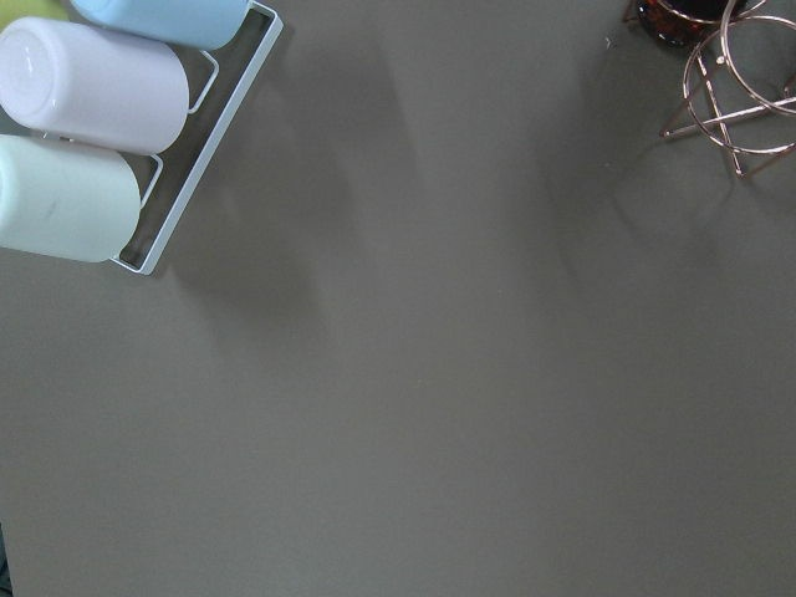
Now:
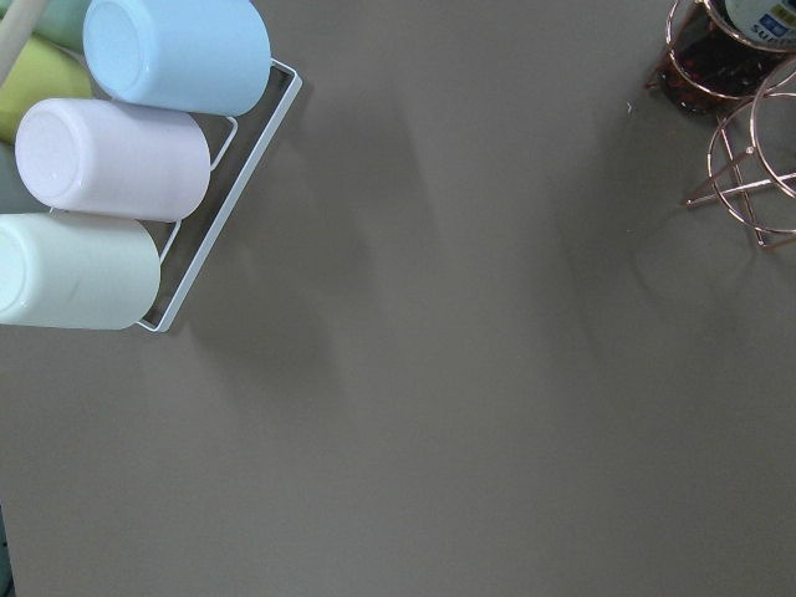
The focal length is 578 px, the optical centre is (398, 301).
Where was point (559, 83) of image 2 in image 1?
[538, 20]
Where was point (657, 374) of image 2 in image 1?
[636, 305]
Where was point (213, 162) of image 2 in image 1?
[194, 103]
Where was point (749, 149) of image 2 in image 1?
[719, 60]
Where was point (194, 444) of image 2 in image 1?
[179, 385]
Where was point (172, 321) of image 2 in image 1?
[155, 264]
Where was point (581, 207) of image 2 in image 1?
[561, 141]
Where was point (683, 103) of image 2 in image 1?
[661, 36]
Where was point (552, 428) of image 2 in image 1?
[533, 360]
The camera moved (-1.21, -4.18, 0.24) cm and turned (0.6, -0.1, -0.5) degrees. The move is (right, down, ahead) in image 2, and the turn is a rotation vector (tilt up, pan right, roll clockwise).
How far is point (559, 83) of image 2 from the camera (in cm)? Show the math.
In image 1: (538, 20)
Lens distortion: small
Corrected for the turn = (538, 20) rotated by (-0.6, 0.1, 0.5) degrees = (541, 29)
Parallax in y = 29 - 83 = -54 px
Pixels from centre = 29 - 301 = -272 px
Depth = (focal length * move down - pixels from centre * move ahead) / parallax = (578 * (-4.18) - (-272) * 0.24) / (-54) = (-2416.04 - (-65.28)) / (-54) = -2350.76 / (-54) = 43.5 cm
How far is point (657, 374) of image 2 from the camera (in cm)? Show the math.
In image 1: (636, 305)
Lens distortion: small
Corrected for the turn = (636, 305) rotated by (-0.6, 0.1, 0.5) degrees = (637, 313)
Parallax in y = 313 - 374 = -61 px
Pixels from centre = 313 - 301 = 12 px
Depth = (focal length * move down - pixels from centre * move ahead) / parallax = (578 * (-4.18) - 12 * 0.24) / (-61) = (-2416.04 - 2.88) / (-61) = -2418.92 / (-61) = 39.7 cm
